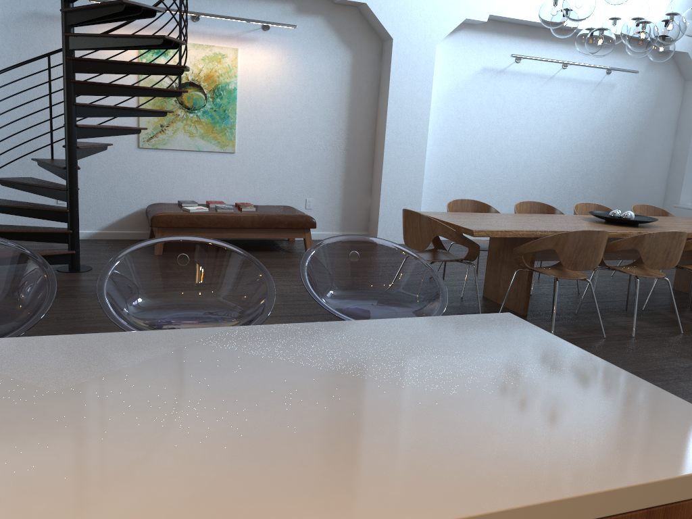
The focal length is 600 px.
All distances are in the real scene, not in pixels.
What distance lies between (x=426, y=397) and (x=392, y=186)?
658 cm

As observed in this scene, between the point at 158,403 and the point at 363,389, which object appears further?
the point at 363,389

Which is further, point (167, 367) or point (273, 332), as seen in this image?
point (273, 332)

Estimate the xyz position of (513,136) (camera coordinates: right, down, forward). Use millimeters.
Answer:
(2383, -1758, 8540)

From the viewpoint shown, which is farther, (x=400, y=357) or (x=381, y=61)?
(x=381, y=61)

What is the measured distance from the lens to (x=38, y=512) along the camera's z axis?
0.82 meters

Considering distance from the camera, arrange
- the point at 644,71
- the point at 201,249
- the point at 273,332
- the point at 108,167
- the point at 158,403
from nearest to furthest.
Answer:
1. the point at 158,403
2. the point at 273,332
3. the point at 201,249
4. the point at 108,167
5. the point at 644,71

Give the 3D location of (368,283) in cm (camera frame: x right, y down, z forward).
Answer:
(9, 9, 228)

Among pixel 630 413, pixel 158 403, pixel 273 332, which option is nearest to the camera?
pixel 158 403

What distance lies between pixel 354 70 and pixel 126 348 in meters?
6.65

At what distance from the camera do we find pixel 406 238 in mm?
4867

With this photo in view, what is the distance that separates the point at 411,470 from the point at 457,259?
3.90 m

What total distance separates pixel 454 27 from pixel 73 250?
205 inches

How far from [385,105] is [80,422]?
22.6ft

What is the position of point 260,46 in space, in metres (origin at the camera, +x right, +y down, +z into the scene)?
(-1.01, -2.51, 7.06)

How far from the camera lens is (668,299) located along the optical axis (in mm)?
5937

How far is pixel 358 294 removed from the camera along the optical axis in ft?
7.38

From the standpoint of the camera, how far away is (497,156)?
852 centimetres

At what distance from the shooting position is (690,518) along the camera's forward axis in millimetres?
1065

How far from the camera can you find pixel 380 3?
714 cm

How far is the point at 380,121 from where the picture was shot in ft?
25.2

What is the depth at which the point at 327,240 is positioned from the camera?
7.27 feet

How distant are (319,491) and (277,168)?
6.75m
